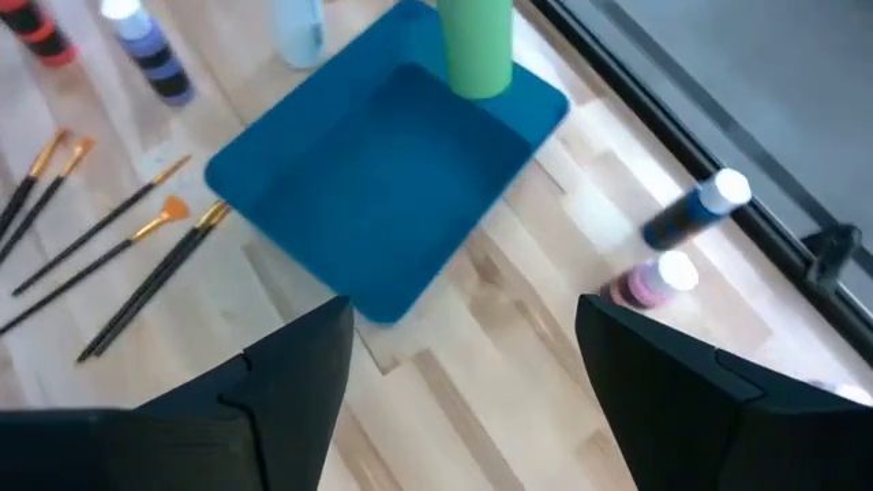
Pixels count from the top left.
If the pink-labelled bottle near x=664, y=277 slides left in the image, does the sideways gap between it and the green bottle near x=486, y=21 get smaller?
Answer:
yes
With y measured downward from the top of the image, whose center has the higher y number, the pink-labelled bottle near x=664, y=277 or the green bottle near x=486, y=21?
Answer:
the pink-labelled bottle
If this photo were flipped vertically, which side of the pink-labelled bottle near x=664, y=277 would the green bottle near x=486, y=21 appear on, left or right?
Answer:
left
